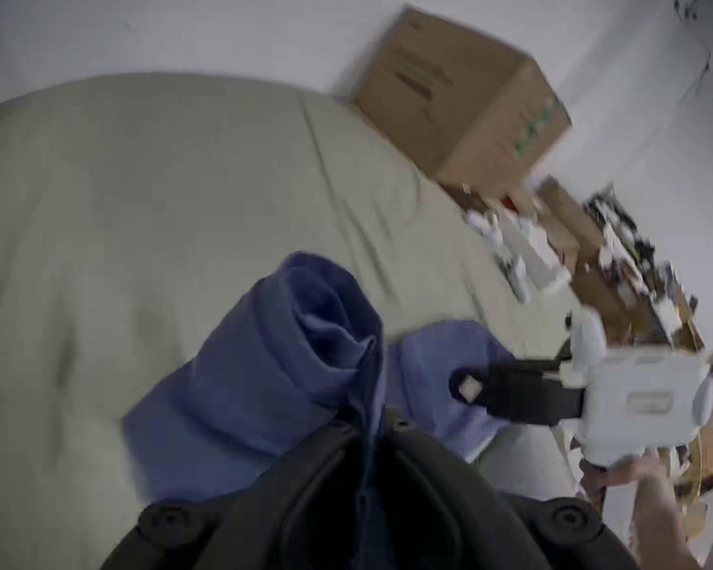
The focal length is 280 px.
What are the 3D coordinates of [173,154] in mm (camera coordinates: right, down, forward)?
(-297, -213, 358)

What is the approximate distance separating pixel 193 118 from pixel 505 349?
703mm

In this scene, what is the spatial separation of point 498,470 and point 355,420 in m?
0.31

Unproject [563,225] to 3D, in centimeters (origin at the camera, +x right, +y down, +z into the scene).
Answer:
(120.8, -36.6, 130.6)

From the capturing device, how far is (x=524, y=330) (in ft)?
1.64

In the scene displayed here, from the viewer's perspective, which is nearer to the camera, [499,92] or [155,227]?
[155,227]

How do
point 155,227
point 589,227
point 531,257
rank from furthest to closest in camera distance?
1. point 589,227
2. point 531,257
3. point 155,227

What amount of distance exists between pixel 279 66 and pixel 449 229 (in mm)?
838

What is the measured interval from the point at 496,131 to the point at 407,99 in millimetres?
321

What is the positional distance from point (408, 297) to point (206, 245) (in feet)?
0.91

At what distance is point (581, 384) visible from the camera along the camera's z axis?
14.5 centimetres

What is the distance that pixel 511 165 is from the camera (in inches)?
33.98

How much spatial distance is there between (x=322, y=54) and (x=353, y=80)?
18.9 cm

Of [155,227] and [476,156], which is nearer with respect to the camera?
[155,227]

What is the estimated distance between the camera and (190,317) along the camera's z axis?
23.9 centimetres

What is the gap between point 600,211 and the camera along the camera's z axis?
1704mm

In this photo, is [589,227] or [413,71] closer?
[413,71]

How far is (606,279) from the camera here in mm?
1063

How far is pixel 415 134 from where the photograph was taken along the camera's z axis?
2.618 feet

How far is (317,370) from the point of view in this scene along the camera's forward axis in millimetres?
99

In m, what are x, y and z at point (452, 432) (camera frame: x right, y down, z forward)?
(0.103, 0.162, 0.263)

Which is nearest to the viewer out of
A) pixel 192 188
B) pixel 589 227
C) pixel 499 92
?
pixel 192 188

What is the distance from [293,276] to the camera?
110 mm
